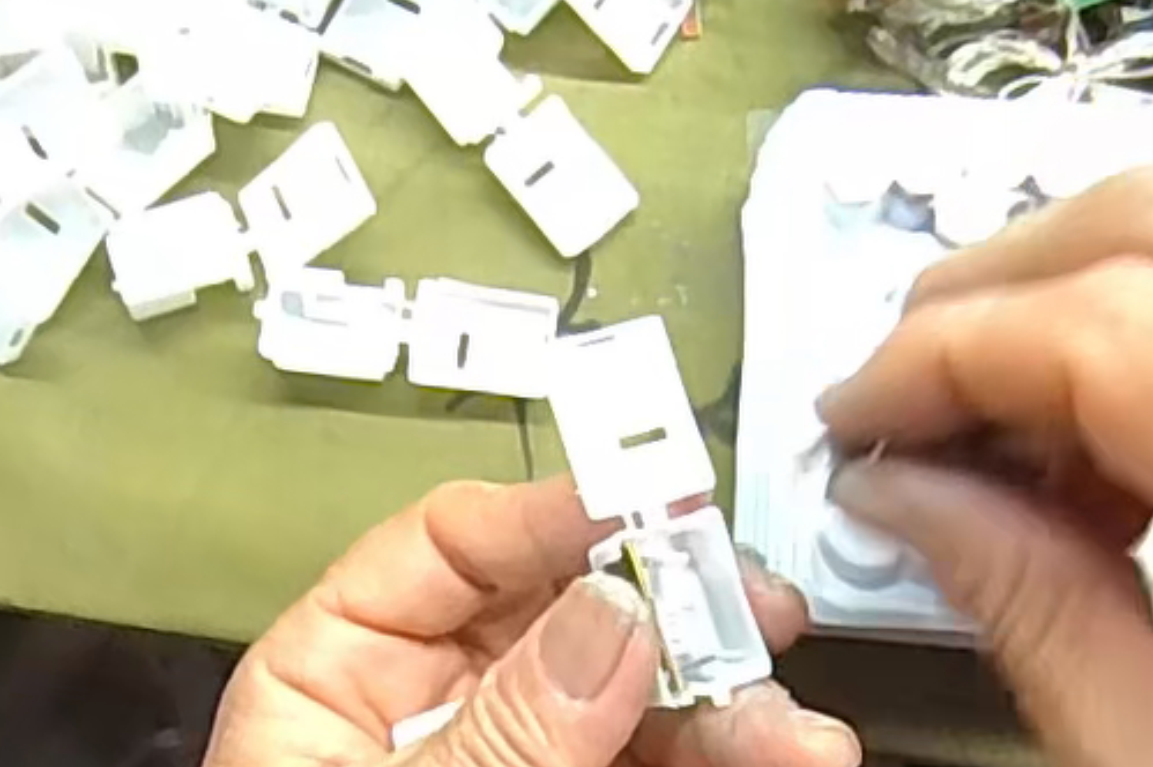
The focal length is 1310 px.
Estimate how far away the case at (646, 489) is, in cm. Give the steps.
Endpoints: (599, 328), (715, 706)
Real span ≈ 5.7 cm
Span in pixels = √((715 − 599)² + (706 − 328)²) = 395 px
Depth = focal length × real span ÷ span in pixels = 1310 × 5.7 ÷ 395 = 18.9 cm
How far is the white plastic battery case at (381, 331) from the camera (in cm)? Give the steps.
Endpoints: (254, 315), (551, 345)
Real span ≈ 5.8 cm
Span in pixels = √((551 − 254)² + (345 − 315)²) = 299 px
Depth = focal length × real span ÷ span in pixels = 1310 × 5.8 ÷ 299 = 25.4 cm
